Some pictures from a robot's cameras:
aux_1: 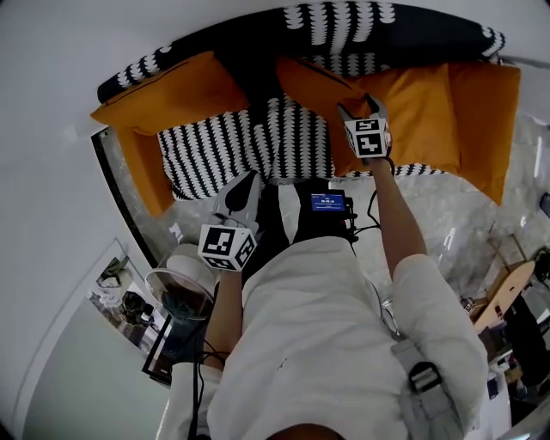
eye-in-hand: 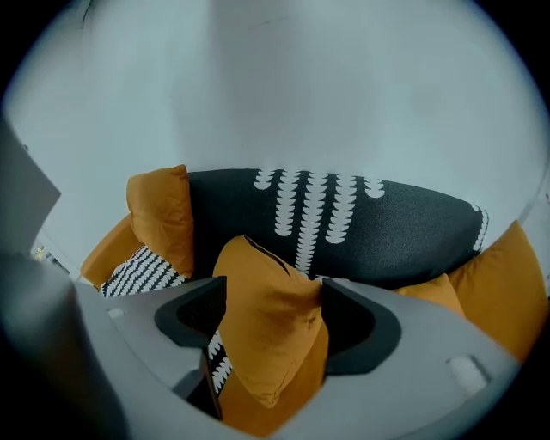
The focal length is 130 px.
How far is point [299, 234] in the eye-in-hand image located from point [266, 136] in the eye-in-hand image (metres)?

0.254

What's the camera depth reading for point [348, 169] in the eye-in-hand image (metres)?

0.268

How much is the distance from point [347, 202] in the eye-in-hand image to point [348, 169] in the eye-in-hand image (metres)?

0.083

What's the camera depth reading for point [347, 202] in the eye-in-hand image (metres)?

0.253

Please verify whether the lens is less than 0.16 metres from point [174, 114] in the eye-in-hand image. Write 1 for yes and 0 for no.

0

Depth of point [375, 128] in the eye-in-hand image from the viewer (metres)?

0.194

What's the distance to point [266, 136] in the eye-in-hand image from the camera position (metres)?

0.286

